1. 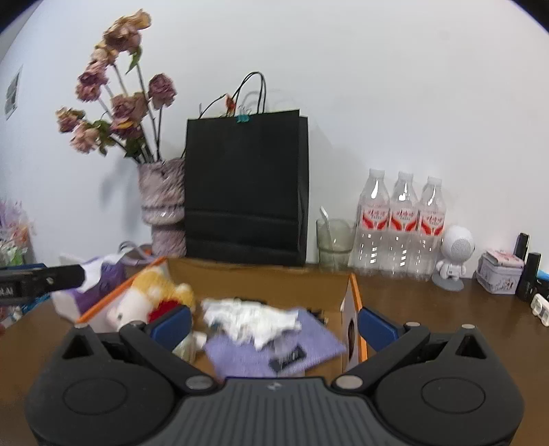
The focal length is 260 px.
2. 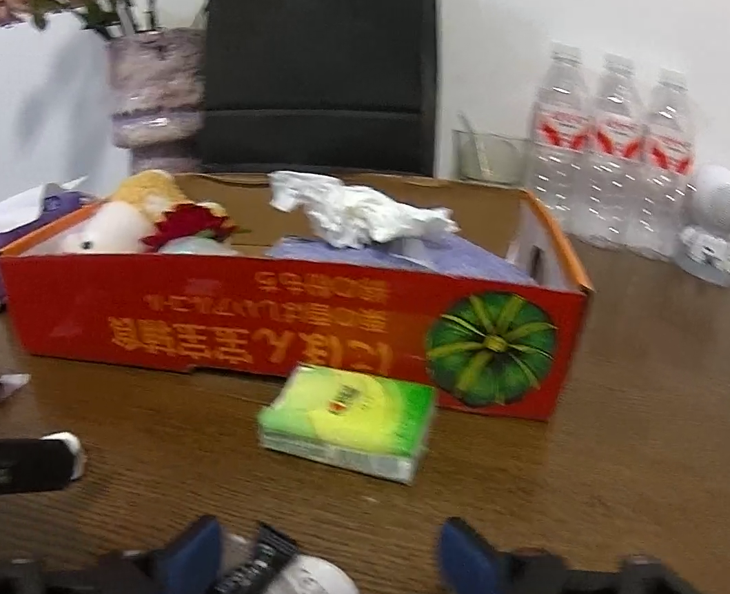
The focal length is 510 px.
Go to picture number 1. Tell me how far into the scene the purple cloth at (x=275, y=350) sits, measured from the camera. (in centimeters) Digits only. 25.1
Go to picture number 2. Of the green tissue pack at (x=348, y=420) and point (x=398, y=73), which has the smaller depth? green tissue pack at (x=348, y=420)
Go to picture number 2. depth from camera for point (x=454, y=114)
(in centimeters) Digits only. 59.1
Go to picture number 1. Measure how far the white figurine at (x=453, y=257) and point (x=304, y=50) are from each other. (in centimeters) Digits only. 55.4
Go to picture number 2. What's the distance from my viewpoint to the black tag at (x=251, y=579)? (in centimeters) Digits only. 12.2
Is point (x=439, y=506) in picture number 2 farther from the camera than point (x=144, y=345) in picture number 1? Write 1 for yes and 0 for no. 1
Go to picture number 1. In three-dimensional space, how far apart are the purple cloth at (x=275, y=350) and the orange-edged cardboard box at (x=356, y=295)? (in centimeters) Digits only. 13.3
